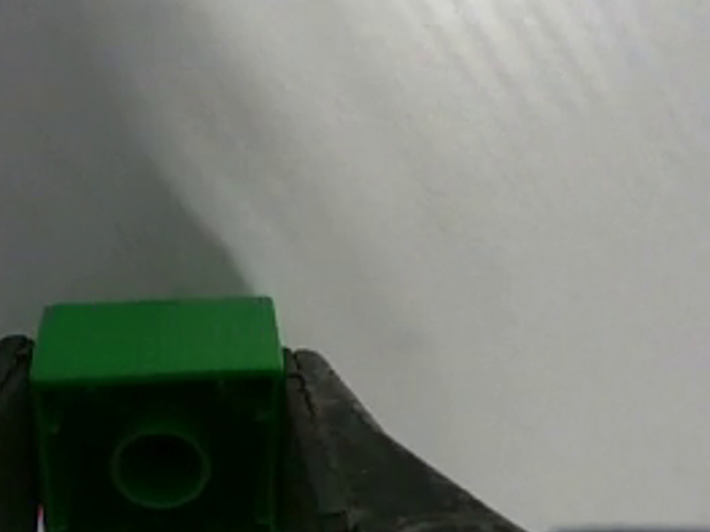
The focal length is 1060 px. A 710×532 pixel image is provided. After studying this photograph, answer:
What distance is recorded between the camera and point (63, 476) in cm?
13.1

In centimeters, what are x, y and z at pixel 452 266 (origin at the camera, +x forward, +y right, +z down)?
(16.9, 1.5, 0.0)

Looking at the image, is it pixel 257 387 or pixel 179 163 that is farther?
pixel 179 163

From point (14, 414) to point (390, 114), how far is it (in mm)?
70

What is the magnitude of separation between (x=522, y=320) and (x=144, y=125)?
0.226 ft

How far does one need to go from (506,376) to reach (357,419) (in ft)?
0.229

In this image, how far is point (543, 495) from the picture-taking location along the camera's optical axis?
0.634 feet

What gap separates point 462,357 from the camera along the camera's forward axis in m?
0.177

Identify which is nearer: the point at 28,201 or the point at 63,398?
the point at 63,398

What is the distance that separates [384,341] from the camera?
0.566ft

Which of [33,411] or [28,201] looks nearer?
[33,411]

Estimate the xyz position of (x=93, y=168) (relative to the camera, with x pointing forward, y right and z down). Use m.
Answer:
(0.150, -0.038, -0.014)

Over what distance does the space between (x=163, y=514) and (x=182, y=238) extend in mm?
42

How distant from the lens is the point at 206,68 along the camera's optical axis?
0.481 feet

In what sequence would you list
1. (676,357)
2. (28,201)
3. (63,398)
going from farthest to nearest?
1. (676,357)
2. (28,201)
3. (63,398)

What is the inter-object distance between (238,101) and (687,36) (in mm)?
65

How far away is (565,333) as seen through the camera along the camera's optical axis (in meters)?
0.178

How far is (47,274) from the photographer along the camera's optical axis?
0.510 feet

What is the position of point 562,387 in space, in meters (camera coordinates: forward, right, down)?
(0.183, 0.034, 0.020)

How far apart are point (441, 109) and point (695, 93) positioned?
0.125 feet

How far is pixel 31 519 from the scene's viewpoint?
4.95 inches

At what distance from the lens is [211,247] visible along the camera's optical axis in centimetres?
15.9

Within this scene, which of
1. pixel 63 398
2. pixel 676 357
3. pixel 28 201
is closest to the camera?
pixel 63 398
